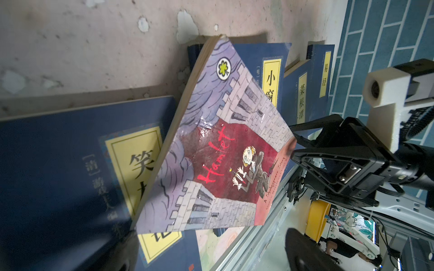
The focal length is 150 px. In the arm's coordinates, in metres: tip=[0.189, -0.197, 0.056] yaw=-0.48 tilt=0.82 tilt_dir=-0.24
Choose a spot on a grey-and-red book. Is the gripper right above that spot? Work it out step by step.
Grey-and-red book: pixel (223, 153)
Where the gripper would land: (185, 216)
Error right in the image ≈ 0.036 m
Error up in the image ≈ 0.037 m
Image right, in the arm's axes = (cos(yaw), sin(yaw)) = (cos(-0.48), sin(-0.48)) = (0.887, -0.462)
Image up, in the arm's axes = (-sin(yaw), cos(yaw)) = (0.462, 0.887)
Move = error right * image right + error up * image up = 0.036 * (0.887, -0.462) + 0.037 * (0.462, 0.887) = (0.049, 0.016) m
New position = tip + move = (0.189, -0.197) + (0.049, 0.016) = (0.238, -0.181) m
Length of the move = sqrt(0.049^2 + 0.016^2) = 0.052 m
Lined up (within 0.02 m)? 0.052 >= 0.02, so no
